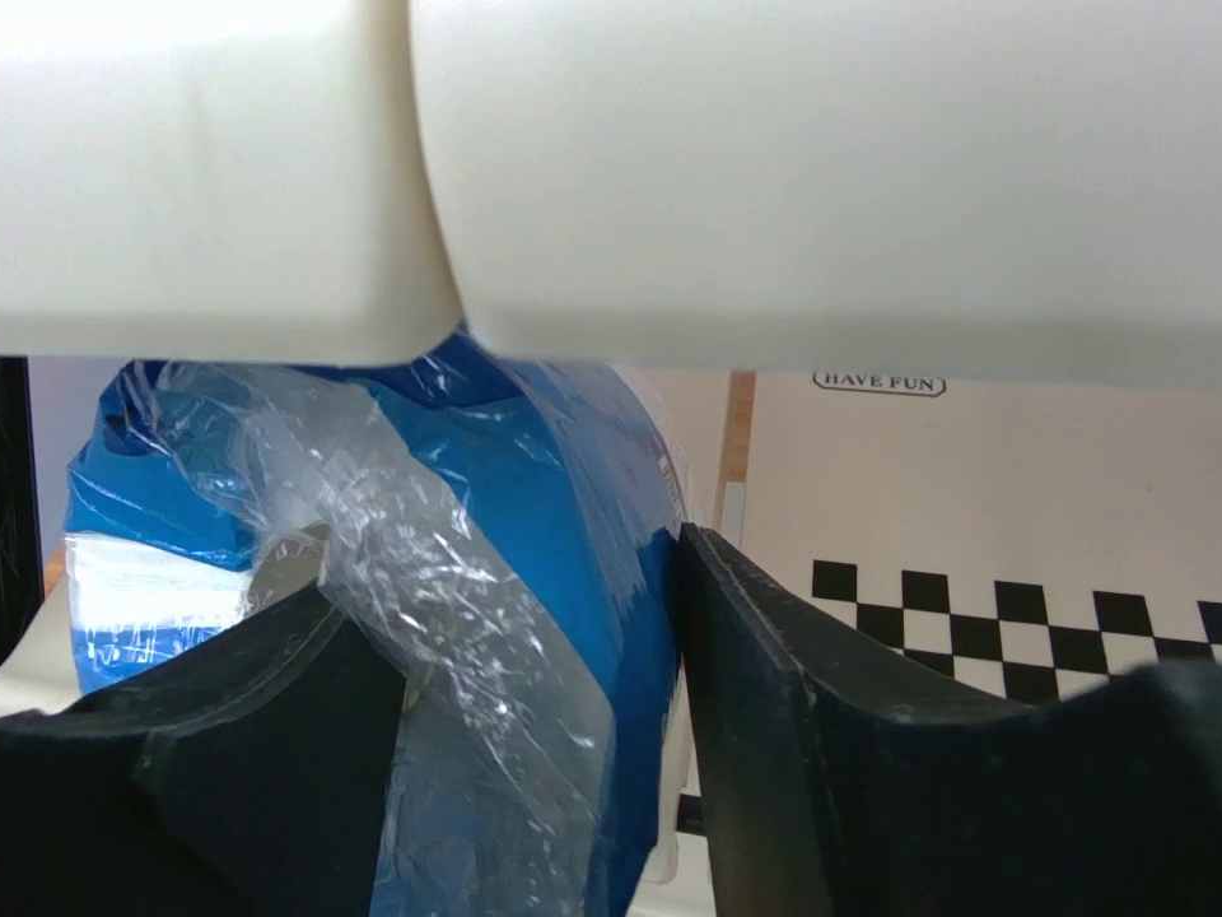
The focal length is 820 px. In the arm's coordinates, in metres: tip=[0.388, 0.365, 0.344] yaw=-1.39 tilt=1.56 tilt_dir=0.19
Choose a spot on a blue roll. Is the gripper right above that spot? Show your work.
Blue roll: at (542, 478)
Spot straight below the gripper: (539, 550)
Offset right in the image ≈ 0.008 m
Offset up in the image ≈ -0.009 m, after correcting for the viewing angle (in raw pixels, the point is above the landing spot)
Image right, in the arm's axes = (cos(yaw), sin(yaw)) = (cos(-1.39), sin(-1.39)) = (0.180, -0.984)
Image up, in the arm's axes = (-sin(yaw), cos(yaw)) = (0.984, 0.180)
Move = offset right × image right + offset up × image up = 0.008 × (0.180, -0.984) + (-0.009) × (0.984, 0.180) = (-0.007, -0.009) m
New position = tip + move = (0.388, 0.365) + (-0.007, -0.009) = (0.381, 0.356) m
Length of the move = √((-0.007)² + (-0.009)²) = 0.011 m
Lined up (within 0.02 m)? 0.011 < 0.02, so yes
